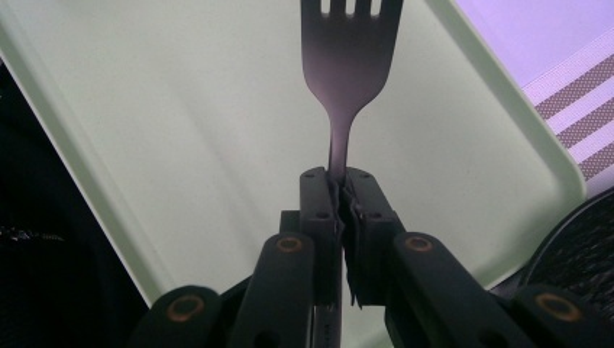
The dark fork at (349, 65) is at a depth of ten centimetres.
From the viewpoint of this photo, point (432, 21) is twenty-one centimetres away.
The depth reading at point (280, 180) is twenty-one centimetres.
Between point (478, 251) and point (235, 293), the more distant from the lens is point (478, 251).
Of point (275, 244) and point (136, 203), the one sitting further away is point (136, 203).
